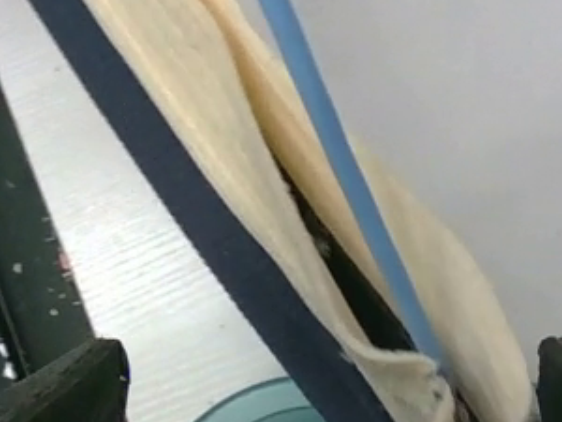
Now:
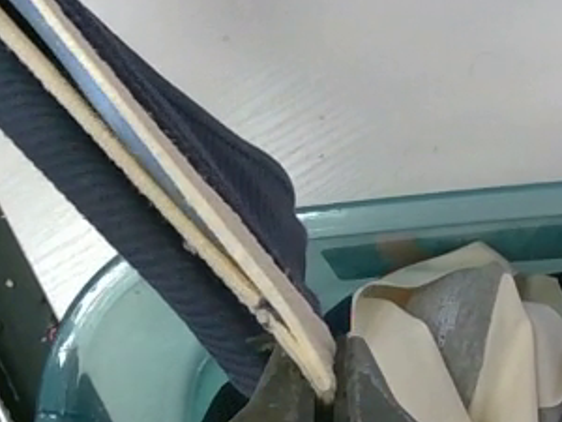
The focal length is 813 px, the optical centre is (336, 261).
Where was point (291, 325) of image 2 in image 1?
moved
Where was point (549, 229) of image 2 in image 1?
out of view
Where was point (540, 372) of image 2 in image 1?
out of view
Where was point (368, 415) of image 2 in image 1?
on the gripper
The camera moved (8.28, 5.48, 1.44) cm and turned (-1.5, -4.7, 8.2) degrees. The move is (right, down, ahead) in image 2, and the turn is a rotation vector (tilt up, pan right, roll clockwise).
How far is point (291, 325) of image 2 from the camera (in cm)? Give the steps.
In image 1: it moved, so can't triangulate
Depth by eye ≈ 12.2 cm
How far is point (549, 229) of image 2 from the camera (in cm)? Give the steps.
In image 1: out of view, so can't triangulate
Depth by eye ≈ 32.2 cm
